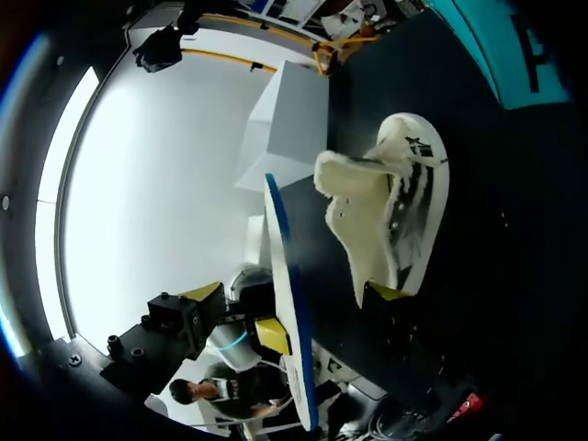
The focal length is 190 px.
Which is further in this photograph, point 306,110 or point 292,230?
point 292,230

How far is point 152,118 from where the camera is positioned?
1.157 m

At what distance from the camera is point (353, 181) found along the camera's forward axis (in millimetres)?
208

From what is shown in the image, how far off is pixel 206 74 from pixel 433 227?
2.024 m

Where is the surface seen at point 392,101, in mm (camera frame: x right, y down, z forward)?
(165, -198, 257)

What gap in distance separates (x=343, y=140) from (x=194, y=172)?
135.1cm

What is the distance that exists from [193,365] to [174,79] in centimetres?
260.9

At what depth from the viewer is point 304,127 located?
405 mm

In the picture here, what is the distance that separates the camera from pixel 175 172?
129.4 centimetres

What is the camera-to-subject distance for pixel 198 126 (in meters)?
1.351

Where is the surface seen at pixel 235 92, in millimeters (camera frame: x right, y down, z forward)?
(-550, -1155, 1459)

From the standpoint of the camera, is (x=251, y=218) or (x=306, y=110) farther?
(x=251, y=218)

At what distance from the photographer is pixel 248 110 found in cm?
153.4

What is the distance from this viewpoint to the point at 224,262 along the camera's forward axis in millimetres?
1478

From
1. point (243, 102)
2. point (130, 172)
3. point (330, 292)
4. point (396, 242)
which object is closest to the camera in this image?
point (396, 242)

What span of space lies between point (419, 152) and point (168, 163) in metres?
1.623

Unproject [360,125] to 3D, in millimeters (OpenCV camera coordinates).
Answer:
(126, -179, 331)

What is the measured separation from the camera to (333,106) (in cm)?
41.8

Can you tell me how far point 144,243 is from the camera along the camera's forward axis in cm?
118.6

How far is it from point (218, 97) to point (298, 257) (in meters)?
1.639

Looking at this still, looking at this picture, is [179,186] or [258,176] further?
[179,186]

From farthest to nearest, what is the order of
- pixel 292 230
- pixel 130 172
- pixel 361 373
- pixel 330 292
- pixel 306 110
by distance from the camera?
pixel 130 172 → pixel 292 230 → pixel 306 110 → pixel 330 292 → pixel 361 373

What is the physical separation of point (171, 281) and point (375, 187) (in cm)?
161.7
